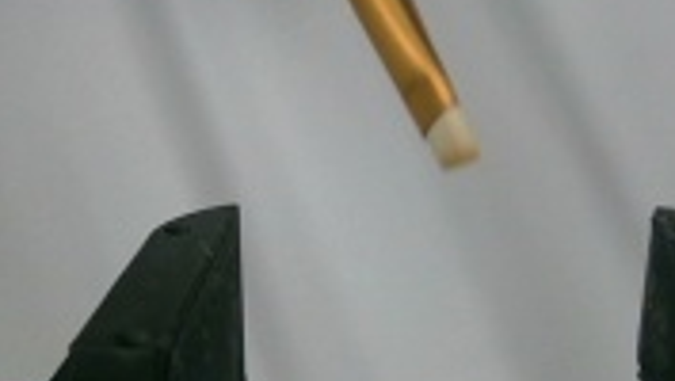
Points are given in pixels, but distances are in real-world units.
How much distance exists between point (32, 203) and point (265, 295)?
7.0 cm

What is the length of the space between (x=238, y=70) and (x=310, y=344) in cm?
7.7

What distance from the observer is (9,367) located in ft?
0.76

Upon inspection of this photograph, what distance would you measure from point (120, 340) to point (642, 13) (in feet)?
0.61

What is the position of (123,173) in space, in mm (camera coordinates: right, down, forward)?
(-58, -5, 231)

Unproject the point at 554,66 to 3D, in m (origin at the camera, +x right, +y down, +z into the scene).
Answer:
(0.058, -0.033, 0.220)

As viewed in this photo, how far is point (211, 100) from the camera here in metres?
0.23

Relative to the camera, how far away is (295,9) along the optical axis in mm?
228

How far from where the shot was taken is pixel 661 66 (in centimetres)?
21.6

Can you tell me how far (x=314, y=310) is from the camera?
0.731 ft

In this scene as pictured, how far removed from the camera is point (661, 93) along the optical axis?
21.6cm

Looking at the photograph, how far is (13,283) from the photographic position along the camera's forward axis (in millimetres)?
232

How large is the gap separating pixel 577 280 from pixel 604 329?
0.048ft

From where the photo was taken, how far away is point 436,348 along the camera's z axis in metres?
0.22

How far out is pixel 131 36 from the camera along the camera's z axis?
23.3cm

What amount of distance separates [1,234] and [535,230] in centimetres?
14.6

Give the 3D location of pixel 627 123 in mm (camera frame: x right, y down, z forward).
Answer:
(77, -18, 217)

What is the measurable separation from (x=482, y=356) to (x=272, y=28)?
105 millimetres
